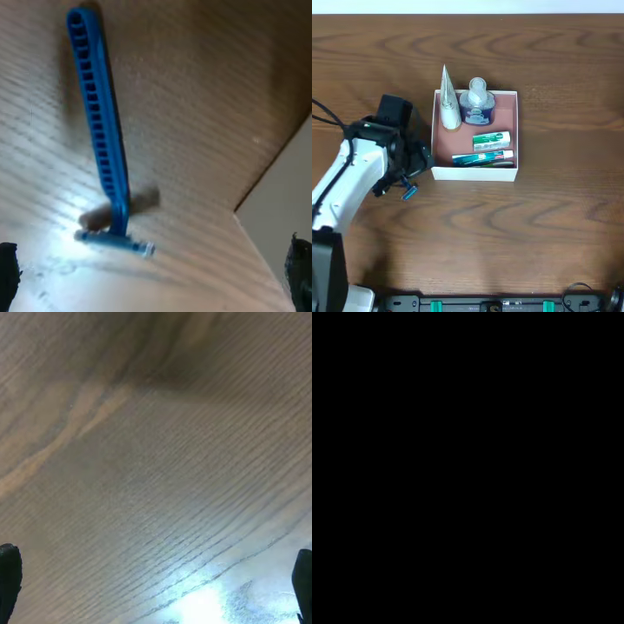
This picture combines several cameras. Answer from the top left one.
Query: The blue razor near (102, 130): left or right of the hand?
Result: left
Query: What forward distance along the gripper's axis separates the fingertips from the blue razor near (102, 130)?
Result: about 4.9 centimeters
